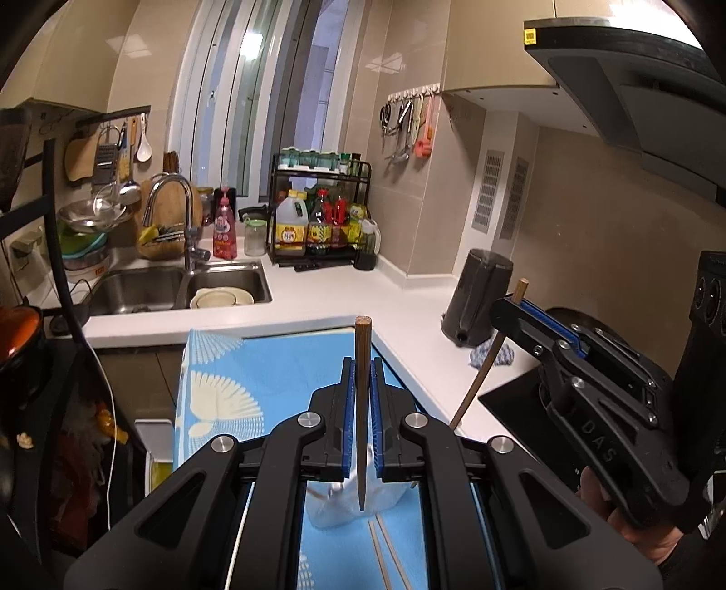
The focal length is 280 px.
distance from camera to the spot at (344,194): 45.4 inches.
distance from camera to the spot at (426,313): 33.7 inches.
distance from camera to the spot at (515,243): 36.6 inches.
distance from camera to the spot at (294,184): 41.8 inches.
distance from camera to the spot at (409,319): 31.8 inches.
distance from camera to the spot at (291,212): 38.9 inches.
